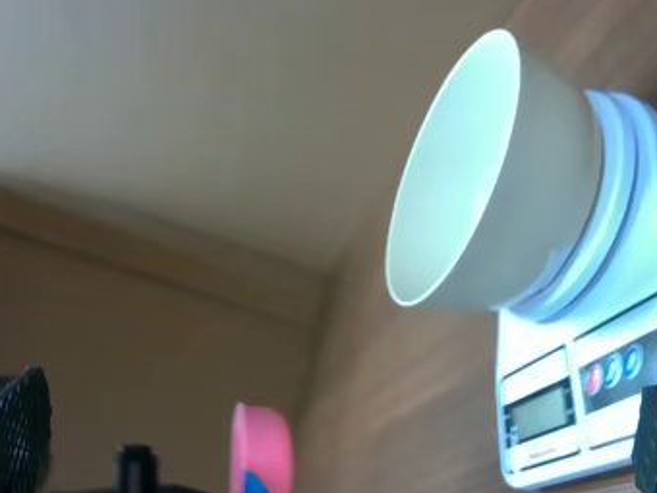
Counting pixel columns from the left edge, does the white scale at (601,337) come after the middle column? -> yes
Does the white bowl at (499,184) come before or after the image centre in a right-to-left scan? -> before
Of right or left, which half of the picture lacks the part of the white scale at (601,337)? -> left
